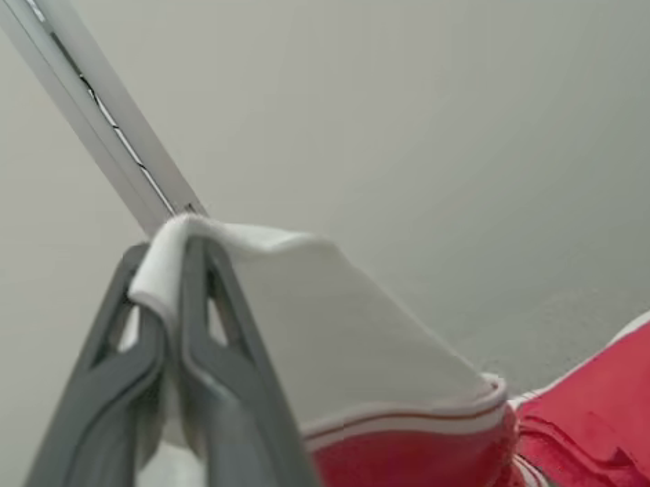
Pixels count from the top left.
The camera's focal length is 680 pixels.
Q: How far into the scene is the surface at 428,148, counting from the camera (cm)?
A: Roughly 70.8 cm from the viewpoint.
Q: Distance of the surface at 414,213 from the lens (cm)?
A: Looks like 73.3 cm.
Q: Please estimate how far the surface at 307,83 lies from the surface at 601,395. Report lengths in cm.
A: Just about 42.5 cm.
Q: depth from camera for the surface at 560,392
Report lengths in cm.
A: About 34.6 cm.
Q: How far back is the surface at 307,83 relative to the surface at 601,395, as seen by the camera (cm)?
A: I'd say 34.1 cm.
Q: Nearer to camera: the surface at 639,133, or the surface at 47,35?
A: The surface at 47,35 is nearer the lens.
Q: Distance, the surface at 428,148 to the surface at 639,133 (cm)?
A: Just about 19.6 cm.
Q: What's the as-the-crow-flies distance from the surface at 414,213 to the surface at 560,392 (cm)?
A: It comes to 40.0 cm.
